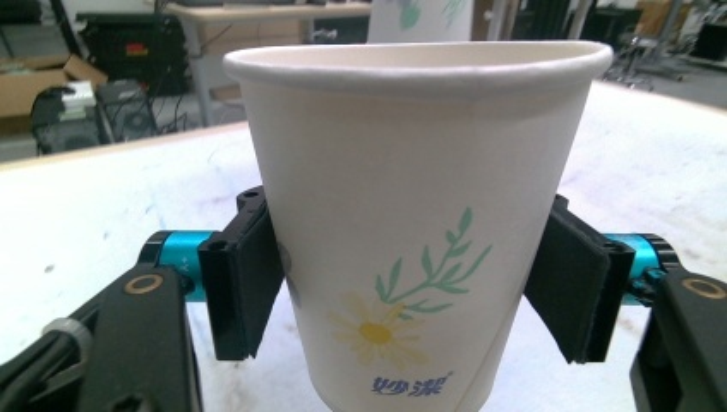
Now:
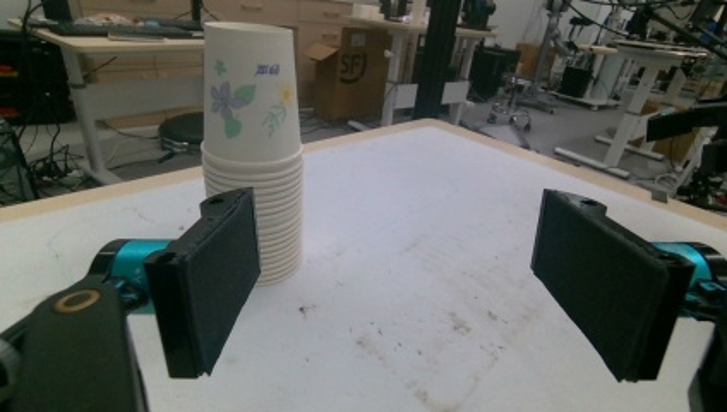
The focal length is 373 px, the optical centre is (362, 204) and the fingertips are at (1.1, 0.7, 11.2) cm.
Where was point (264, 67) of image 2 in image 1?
out of view
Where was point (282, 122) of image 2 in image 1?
[460, 12]
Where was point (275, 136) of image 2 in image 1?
[451, 29]
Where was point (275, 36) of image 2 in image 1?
out of view
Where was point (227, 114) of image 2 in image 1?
[404, 1]
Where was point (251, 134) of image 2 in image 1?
[427, 25]
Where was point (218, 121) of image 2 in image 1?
[393, 11]
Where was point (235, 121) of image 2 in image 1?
[414, 8]
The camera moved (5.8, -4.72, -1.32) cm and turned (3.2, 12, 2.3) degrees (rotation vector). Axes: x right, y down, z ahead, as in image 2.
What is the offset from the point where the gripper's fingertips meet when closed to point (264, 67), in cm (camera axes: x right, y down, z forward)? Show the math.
Same point in image 1: out of view, so can't triangulate
Depth by eye ≈ 22.1 cm
Right of the camera = (x - centre x) · depth / focal length = (264 - 362) · 22.1 / 373 = -5.8 cm
Down from the camera = (y - centre y) · depth / focal length = (67 - 204) · 22.1 / 373 = -8.1 cm
From the fingertips = (right, down, depth) - fingertips = (-5.8, -8.1, 22.1) - (1.1, 0.7, 11.2) = (-6.9, -8.8, 10.9) cm
Would closing now pinch that exact spot? no
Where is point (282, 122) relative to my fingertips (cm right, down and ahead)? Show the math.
Same point in image 1: (460, 12)
Lens distortion: small
Corrected for the turn = (460, 12) rotated by (-3.2, -12, -2.3) degrees = (371, 41)
Parallax in x = 371 - 282 = 89 px
Pixels from centre = 371 - 362 = 9 px
Depth = (focal length · move right - pixels from centre · move ahead) / parallax = (373 · 5.8 - 9 · (-1.32)) / 89 = (2163.4 - (-11.88)) / 89 = 2175.28 / 89 = 24.4 cm
Right of the camera = (x - centre x) · depth / focal length = (282 - 362) · 24.4 / 373 = -5.2 cm
Down from the camera = (y - centre y) · depth / focal length = (122 - 204) · 24.4 / 373 = -5.4 cm
From the fingertips = (right, down, depth) - fingertips = (-5.2, -5.4, 24.4) - (1.1, 0.7, 11.2) = (-6.3, -6.1, 13.2) cm
Would closing now pinch that exact spot? no
